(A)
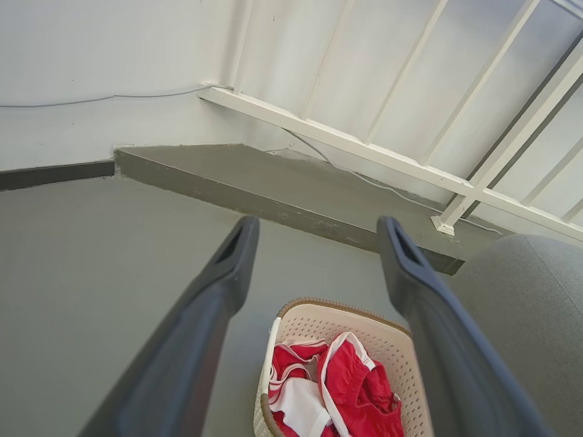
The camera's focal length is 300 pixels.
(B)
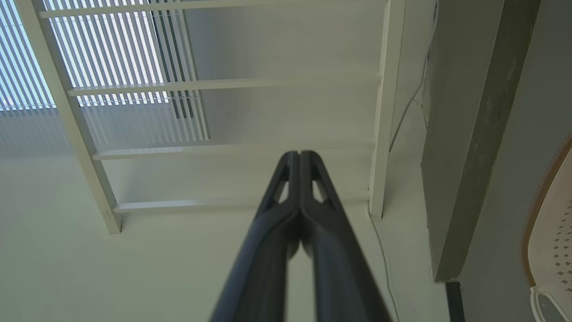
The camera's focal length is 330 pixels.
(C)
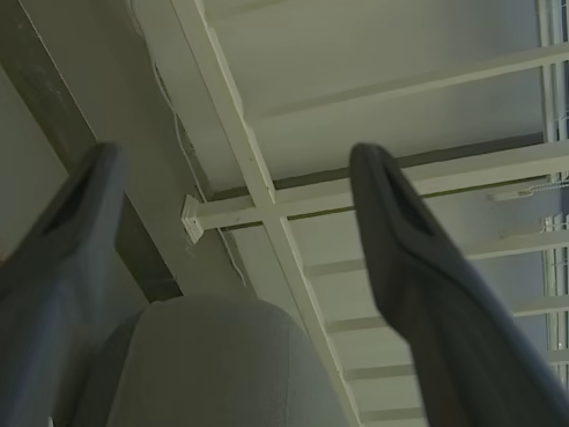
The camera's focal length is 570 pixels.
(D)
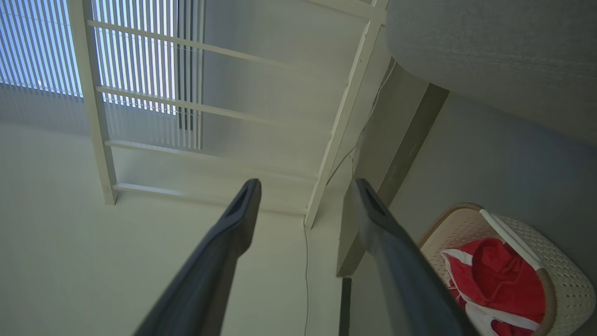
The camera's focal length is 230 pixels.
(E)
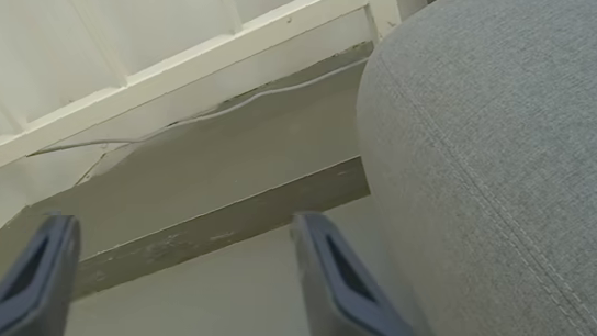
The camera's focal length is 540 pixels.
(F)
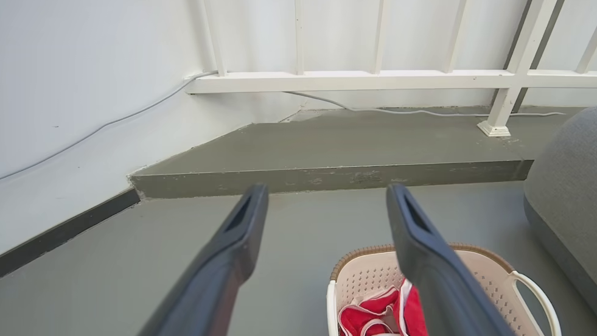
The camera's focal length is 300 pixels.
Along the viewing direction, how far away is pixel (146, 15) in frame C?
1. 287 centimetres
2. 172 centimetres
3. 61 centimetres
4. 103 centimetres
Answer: 4
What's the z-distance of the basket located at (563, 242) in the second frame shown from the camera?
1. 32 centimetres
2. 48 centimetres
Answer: 2
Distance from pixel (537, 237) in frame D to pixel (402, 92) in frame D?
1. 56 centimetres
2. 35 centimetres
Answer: 1
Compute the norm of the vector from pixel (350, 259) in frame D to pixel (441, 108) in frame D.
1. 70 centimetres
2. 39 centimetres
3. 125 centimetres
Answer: 1
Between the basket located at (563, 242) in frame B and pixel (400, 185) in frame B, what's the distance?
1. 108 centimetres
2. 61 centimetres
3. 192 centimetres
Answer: 2
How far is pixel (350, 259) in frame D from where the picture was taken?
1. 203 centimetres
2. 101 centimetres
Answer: 2
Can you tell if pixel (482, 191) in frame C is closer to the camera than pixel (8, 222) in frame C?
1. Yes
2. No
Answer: 2
